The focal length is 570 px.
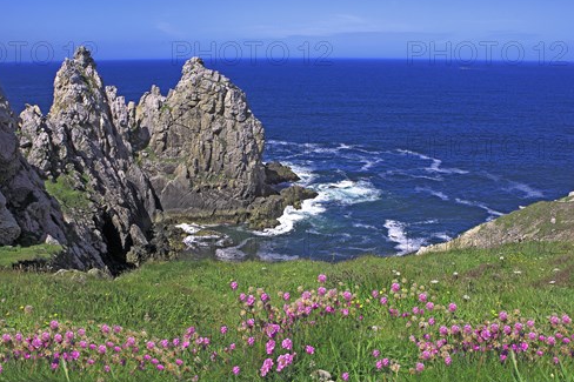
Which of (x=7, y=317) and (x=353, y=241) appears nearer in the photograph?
(x=7, y=317)

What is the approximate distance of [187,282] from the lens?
18859 millimetres

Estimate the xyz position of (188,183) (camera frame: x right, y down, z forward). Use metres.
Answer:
(-13.27, -0.96, 77.43)

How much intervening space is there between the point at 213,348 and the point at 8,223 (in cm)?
2429

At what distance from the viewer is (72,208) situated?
46443 mm

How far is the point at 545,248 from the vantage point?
2369 centimetres

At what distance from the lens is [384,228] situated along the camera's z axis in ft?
227

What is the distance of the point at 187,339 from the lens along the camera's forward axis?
7.85m

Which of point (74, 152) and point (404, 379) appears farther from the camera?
point (74, 152)

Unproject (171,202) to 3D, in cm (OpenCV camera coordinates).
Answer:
(-1542, 156, 7630)

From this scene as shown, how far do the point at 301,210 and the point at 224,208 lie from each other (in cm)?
1025

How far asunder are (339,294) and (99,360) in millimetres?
3995

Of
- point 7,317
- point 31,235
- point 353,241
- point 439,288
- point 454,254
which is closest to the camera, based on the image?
point 7,317

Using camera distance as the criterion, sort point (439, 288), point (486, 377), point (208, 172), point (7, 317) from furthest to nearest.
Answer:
1. point (208, 172)
2. point (439, 288)
3. point (7, 317)
4. point (486, 377)

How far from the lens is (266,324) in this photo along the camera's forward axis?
787 centimetres

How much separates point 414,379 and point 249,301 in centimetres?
246

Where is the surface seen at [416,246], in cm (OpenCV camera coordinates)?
(1417, 602, 6260)

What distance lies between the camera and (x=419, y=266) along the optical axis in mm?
21669

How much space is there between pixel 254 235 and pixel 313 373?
61789 millimetres

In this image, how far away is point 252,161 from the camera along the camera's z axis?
79.6m

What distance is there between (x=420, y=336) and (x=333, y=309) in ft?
4.31

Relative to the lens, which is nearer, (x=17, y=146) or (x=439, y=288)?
(x=439, y=288)

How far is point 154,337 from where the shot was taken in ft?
33.1
